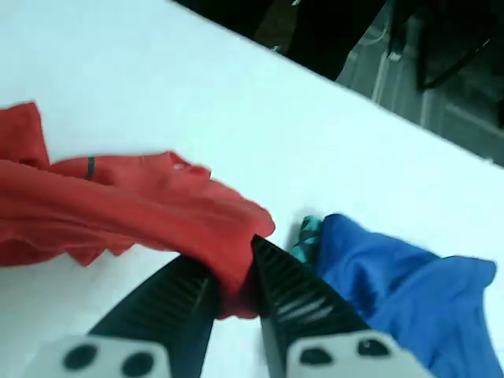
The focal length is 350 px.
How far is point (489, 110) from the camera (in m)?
1.568
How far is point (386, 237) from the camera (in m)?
0.310
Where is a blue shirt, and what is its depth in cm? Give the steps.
Position in the image: (394, 283)
Endpoints: (318, 274), (486, 326)
Apparent size = sqrt((486 - 318)^2 + (326 - 274)^2) = 176 px
Physical size: about 15.0 cm
Depth = focal length * physical size / apparent size = 350 * 15.0 / 176 = 29.8 cm
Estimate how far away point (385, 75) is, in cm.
148.4
